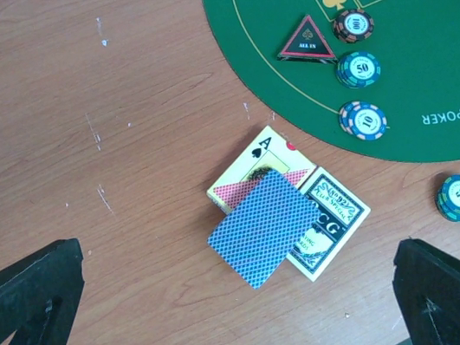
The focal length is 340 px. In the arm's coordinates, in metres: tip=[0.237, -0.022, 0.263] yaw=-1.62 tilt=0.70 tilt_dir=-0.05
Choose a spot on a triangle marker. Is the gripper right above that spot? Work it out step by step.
Triangle marker: at (307, 45)
Where the gripper would land: (237, 240)
Error right in the image ≈ 0.078 m
Error up in the image ≈ 0.211 m
Image right, in the arm's axes = (cos(yaw), sin(yaw)) = (cos(-1.62), sin(-1.62)) = (-0.049, -0.999)
Image up, in the arm's axes = (-sin(yaw), cos(yaw)) = (0.999, -0.049)
Move = error right × image right + error up × image up = 0.078 × (-0.049, -0.999) + 0.211 × (0.999, -0.049) = (0.207, -0.088) m
New position = tip + move = (0.237, -0.022) + (0.207, -0.088) = (0.444, -0.110) m
Distance to move = √(0.207² + (-0.088)²) = 0.225 m
Lined up (within 0.02 m)? 0.225 ≥ 0.02, so no
